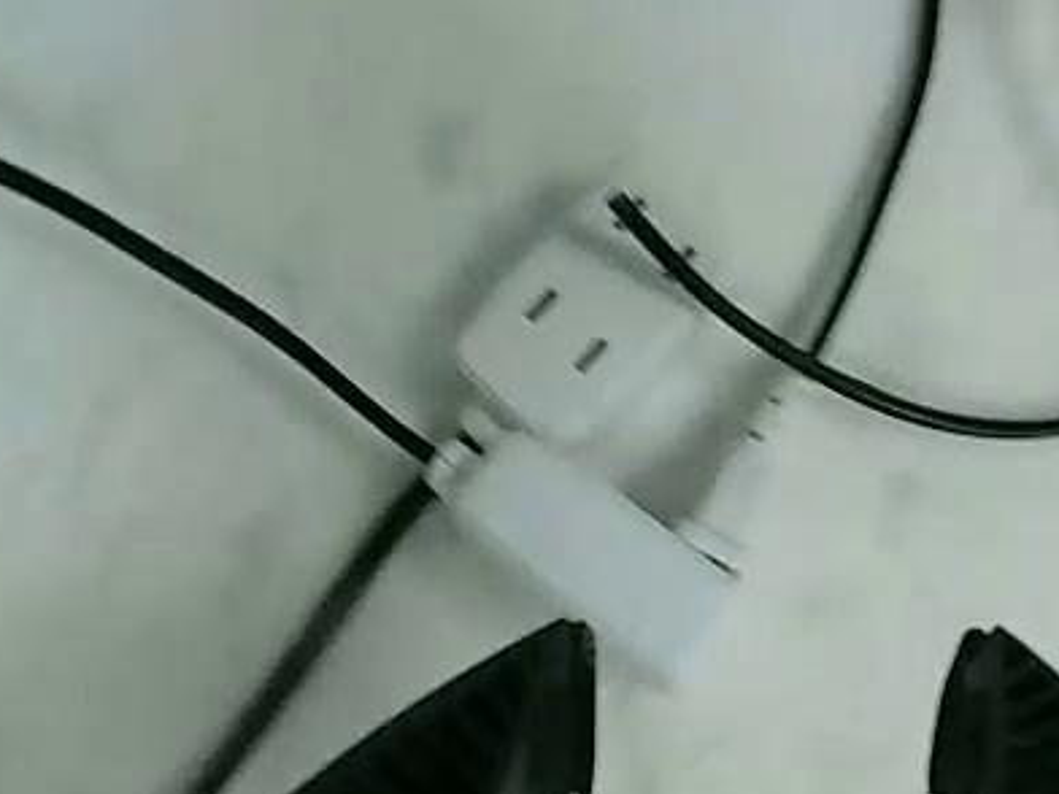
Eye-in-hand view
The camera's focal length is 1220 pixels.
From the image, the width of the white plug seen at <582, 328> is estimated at 4cm.
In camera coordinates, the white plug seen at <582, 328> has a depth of 24cm.
